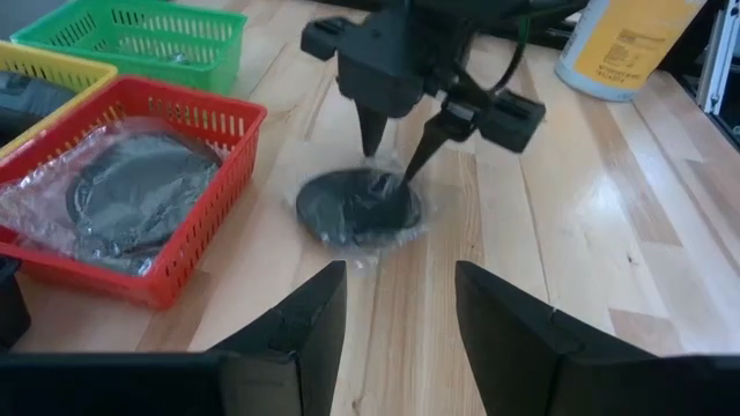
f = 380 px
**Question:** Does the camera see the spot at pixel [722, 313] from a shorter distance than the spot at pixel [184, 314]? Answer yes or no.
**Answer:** No

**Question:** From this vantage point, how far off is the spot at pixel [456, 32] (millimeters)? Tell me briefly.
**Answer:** Approximately 224 mm.

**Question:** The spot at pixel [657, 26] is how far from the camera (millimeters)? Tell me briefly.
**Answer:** 398 mm, roughly.

